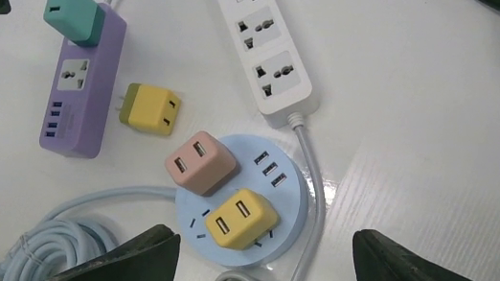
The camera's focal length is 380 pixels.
For an arm entering from the right edge of the camera's view, which of the yellow plug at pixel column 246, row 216 or the purple power strip is first in line?
(A) the yellow plug
(B) the purple power strip
(A) the yellow plug
Tap the yellow plug on its right side, camera view. Does the yellow plug end up farther or closer, relative to the purple power strip?
(A) farther
(B) closer
(B) closer
Under the rule 'ignore the yellow plug unless it is the nearer of it and the purple power strip to the lens', is the yellow plug ignored?
(A) no
(B) yes
(A) no
Starting a slow downward pan at the top of the picture, which would a viewer see before the other: the yellow plug or the purple power strip?
(A) the yellow plug
(B) the purple power strip
(B) the purple power strip
A rope from the camera is just long enough to reach the purple power strip. Would it reach the yellow plug too?
(A) yes
(B) no
(A) yes
In a coordinate system for this image where y increases upward, would the purple power strip get a lower y value than the yellow plug?
(A) yes
(B) no
(B) no
